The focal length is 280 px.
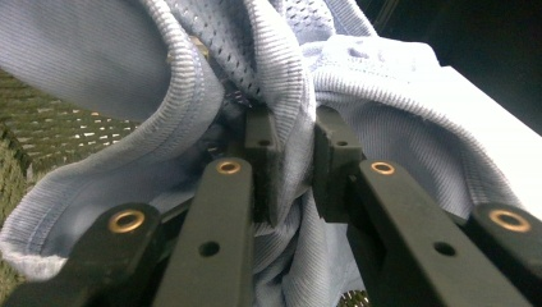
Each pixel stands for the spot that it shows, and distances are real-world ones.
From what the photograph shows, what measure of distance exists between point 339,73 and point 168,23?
0.198 feet

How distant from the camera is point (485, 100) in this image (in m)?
0.61

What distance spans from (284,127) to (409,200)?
4.7 centimetres

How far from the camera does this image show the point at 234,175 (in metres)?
0.08

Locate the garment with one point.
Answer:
(385, 108)

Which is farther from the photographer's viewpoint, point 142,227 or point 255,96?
point 255,96

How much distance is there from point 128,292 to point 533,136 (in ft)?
2.48

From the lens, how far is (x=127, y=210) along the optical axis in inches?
2.59

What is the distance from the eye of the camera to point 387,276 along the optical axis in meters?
0.06

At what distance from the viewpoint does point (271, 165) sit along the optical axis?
85 millimetres

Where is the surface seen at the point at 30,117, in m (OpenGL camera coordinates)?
(-0.223, 0.034, -0.254)

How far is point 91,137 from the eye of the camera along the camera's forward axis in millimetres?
302

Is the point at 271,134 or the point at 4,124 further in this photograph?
the point at 4,124

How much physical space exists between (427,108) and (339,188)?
0.04m

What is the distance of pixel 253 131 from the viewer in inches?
3.59

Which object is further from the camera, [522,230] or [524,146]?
[524,146]

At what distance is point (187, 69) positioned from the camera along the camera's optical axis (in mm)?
86

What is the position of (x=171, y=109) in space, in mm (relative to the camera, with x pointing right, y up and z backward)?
(-31, 14, -87)
